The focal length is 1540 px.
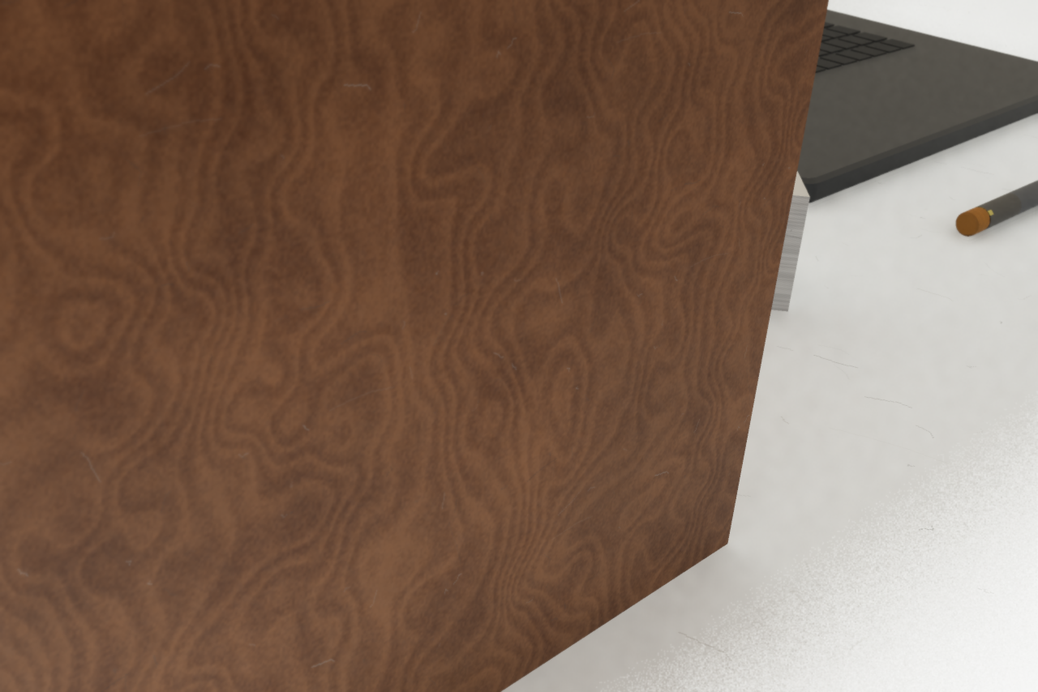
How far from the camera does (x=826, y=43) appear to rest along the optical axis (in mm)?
935

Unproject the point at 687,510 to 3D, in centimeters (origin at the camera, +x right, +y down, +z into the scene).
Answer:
(4.3, 4.1, 38.8)

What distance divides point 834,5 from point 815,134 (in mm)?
400

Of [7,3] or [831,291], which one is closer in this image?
[7,3]

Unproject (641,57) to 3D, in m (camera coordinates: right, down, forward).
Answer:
(0.024, -0.057, 0.303)

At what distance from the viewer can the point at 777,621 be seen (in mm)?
383

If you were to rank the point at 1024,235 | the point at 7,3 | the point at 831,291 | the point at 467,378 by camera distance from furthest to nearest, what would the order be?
the point at 1024,235 > the point at 831,291 > the point at 467,378 > the point at 7,3

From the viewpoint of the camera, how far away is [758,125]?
0.348 m

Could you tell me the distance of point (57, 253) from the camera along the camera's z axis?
20.9cm

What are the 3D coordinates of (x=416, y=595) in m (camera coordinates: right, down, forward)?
(-0.020, 0.050, 0.306)

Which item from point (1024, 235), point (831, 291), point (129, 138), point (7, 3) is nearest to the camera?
point (7, 3)

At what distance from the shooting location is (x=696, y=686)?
0.355 meters

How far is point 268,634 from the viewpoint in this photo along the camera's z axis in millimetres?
274

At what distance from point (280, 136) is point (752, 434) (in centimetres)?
27.1

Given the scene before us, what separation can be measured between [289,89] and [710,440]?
0.606 ft

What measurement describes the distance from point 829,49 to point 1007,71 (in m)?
0.107

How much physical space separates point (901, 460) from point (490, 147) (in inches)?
9.46

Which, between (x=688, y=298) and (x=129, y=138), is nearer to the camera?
(x=129, y=138)

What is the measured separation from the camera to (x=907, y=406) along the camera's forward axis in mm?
506

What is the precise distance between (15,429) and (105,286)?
23 mm

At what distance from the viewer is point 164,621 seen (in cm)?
25.1

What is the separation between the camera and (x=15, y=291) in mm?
206
